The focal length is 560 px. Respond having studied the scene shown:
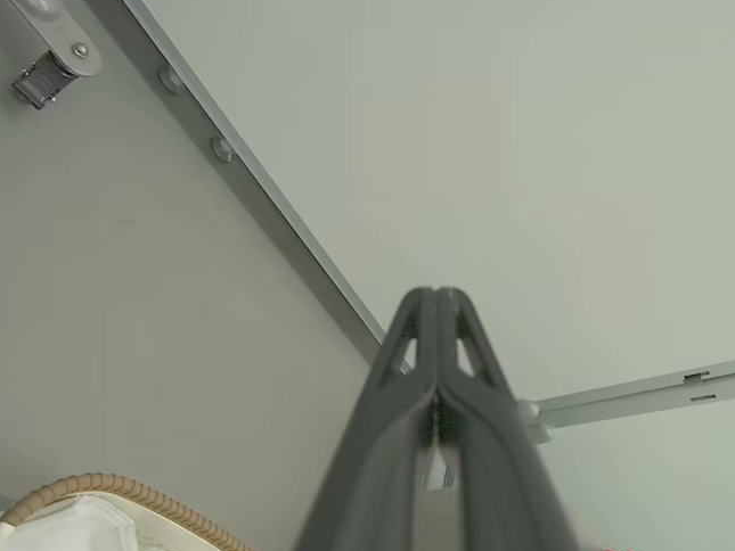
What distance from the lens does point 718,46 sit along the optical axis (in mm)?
544

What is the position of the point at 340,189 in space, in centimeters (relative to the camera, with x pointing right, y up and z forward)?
(-3.4, 11.2, 75.9)

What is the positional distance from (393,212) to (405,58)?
19.5 cm

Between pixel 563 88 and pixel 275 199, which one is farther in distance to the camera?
pixel 275 199

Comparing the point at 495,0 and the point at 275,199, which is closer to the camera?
the point at 495,0

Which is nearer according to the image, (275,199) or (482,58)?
(482,58)

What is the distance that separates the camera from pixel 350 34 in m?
0.645

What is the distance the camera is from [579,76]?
600 mm

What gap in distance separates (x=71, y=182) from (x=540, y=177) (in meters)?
0.498

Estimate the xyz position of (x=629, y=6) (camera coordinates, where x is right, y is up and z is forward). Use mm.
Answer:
(259, 267, 549)

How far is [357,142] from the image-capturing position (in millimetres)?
716

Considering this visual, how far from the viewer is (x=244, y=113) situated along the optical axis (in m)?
0.737

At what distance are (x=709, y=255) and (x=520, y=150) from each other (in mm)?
274

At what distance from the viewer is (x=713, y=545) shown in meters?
0.973

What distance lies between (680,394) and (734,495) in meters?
0.275

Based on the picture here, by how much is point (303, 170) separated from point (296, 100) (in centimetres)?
9.0

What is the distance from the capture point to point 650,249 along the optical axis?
0.686m

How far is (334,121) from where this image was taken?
2.325 ft

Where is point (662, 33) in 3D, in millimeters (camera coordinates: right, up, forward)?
(296, 244, 553)

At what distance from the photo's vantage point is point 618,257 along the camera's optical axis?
70.5 cm

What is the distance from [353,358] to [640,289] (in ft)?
1.351
